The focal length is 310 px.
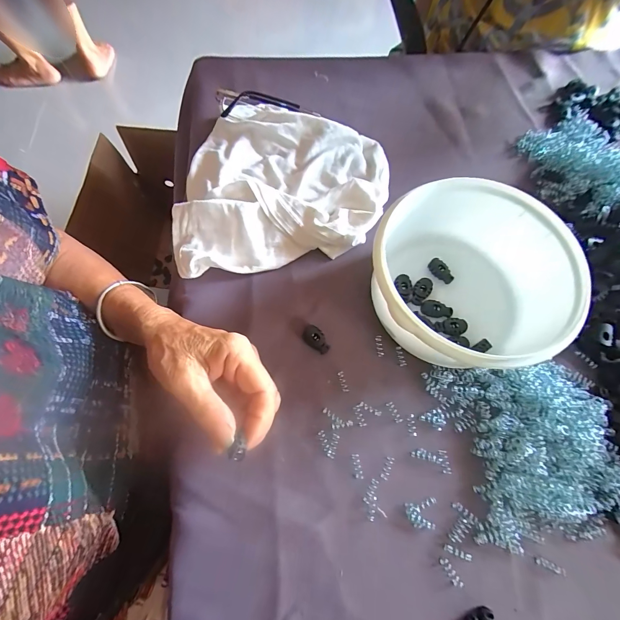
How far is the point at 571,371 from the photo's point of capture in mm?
280

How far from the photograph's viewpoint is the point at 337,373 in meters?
0.283

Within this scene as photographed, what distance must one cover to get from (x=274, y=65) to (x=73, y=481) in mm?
521

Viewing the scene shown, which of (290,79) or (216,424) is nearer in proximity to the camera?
(216,424)

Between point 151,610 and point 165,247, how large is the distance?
0.770m

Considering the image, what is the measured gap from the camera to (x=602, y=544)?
0.785ft

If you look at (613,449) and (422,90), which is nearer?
(613,449)

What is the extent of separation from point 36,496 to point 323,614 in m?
0.206

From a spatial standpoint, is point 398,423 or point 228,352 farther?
point 398,423

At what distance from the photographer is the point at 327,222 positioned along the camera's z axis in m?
0.306

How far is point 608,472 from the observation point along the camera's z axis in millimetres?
245

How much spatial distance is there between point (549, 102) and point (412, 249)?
0.973ft

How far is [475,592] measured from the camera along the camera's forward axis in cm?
22.7

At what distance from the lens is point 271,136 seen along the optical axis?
13.44 inches

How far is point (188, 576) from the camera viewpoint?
227mm

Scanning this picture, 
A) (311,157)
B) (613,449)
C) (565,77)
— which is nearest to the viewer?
(613,449)

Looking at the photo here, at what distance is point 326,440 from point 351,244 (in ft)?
0.618

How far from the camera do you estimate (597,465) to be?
24.6cm

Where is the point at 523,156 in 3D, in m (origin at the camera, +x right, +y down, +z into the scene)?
(0.255, -0.184, 0.373)

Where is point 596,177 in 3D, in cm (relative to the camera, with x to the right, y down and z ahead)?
(30.5, -14.1, 33.2)

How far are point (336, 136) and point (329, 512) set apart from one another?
356 millimetres

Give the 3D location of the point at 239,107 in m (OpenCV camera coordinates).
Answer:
(-0.088, -0.254, 0.390)

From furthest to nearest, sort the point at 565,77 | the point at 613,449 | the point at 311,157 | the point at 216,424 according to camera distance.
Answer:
1. the point at 565,77
2. the point at 311,157
3. the point at 613,449
4. the point at 216,424
